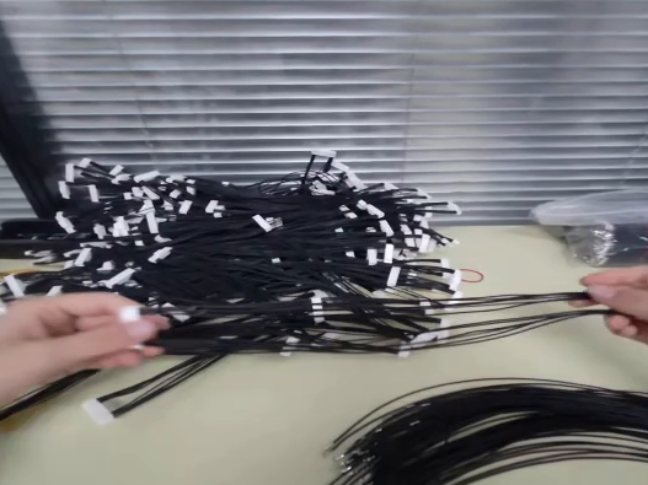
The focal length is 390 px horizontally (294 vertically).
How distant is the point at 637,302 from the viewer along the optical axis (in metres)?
0.222

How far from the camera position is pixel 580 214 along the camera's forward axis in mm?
476

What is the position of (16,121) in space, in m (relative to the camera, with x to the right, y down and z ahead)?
(-0.405, -0.210, 0.550)

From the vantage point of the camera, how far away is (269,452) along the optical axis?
23.1 cm

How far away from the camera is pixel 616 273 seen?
25.3 centimetres

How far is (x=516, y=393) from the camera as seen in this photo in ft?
0.883

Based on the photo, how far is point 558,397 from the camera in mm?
265

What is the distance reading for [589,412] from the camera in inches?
9.84

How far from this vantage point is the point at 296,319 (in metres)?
0.364

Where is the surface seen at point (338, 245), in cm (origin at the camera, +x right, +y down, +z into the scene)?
(1.8, 0.6, 43.9)

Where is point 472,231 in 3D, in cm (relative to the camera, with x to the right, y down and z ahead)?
(22.1, -1.9, 56.5)

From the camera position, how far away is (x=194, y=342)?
33.8 cm
